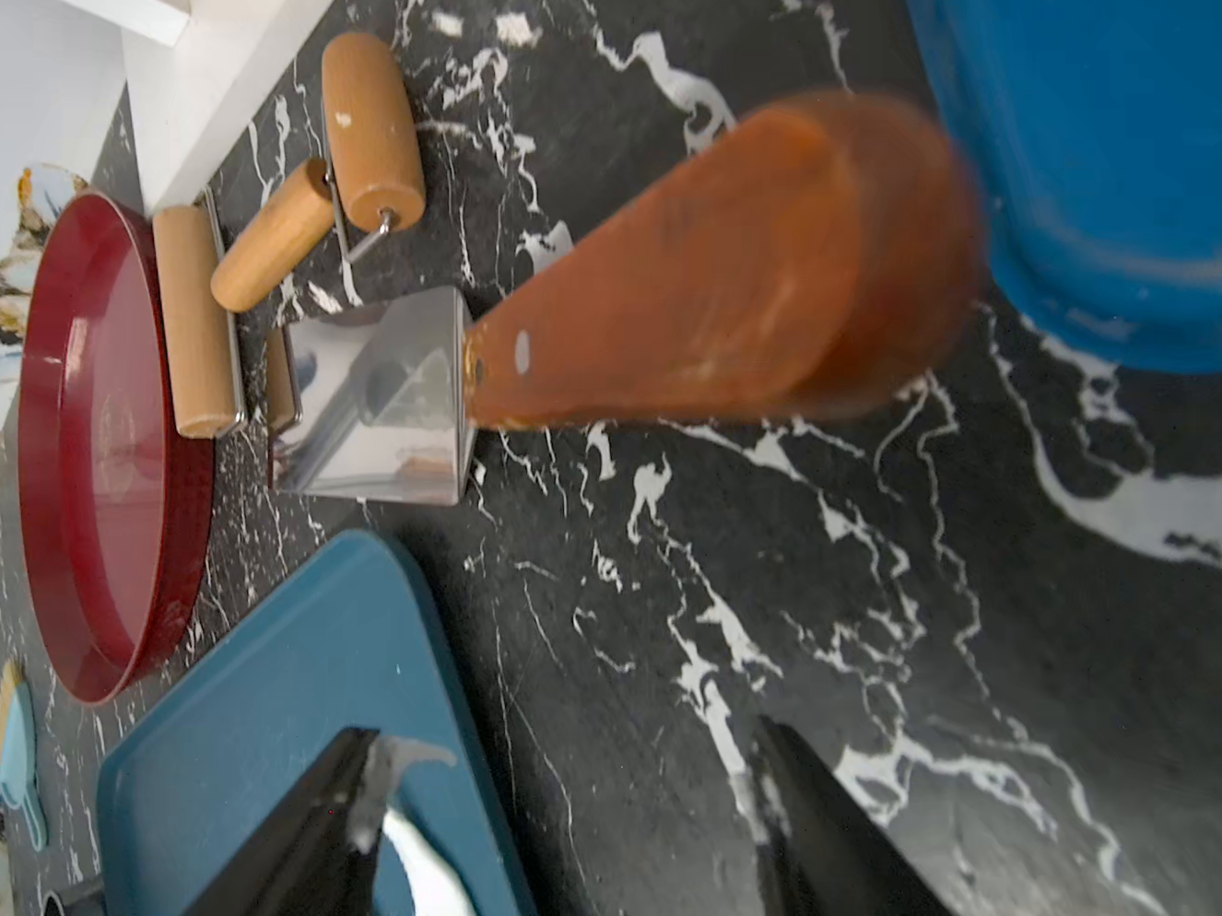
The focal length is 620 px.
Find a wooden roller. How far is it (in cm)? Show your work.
Location: (375, 156)
Opposite edges: (351, 33), (386, 214)
Apparent size = sqrt((386 - 351)**2 + (214 - 33)**2) = 184 px
Actual size ~ 6.1 cm
Distance = focal length * actual size / apparent size = 620 * 6.1 / 184 = 20.6 cm
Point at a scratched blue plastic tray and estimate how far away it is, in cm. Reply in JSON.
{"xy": [338, 655], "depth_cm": 24.9}
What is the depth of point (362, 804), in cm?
8.4
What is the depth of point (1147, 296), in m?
0.088
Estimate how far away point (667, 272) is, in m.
0.063
